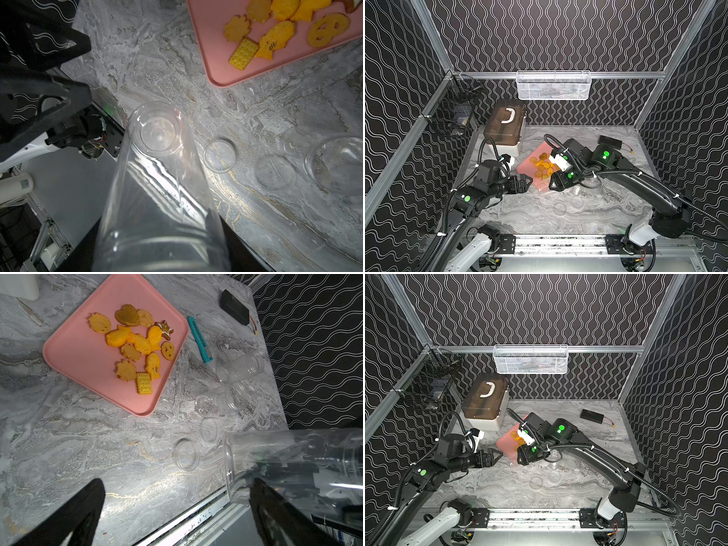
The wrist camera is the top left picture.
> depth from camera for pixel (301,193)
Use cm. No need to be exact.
Approximately 31cm
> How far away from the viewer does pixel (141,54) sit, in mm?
Approximately 367mm
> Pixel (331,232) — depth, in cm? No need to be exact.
Approximately 31cm
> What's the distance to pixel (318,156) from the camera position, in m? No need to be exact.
Approximately 0.30m
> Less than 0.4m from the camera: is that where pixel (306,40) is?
Yes
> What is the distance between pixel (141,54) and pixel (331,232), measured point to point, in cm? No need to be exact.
Approximately 50cm
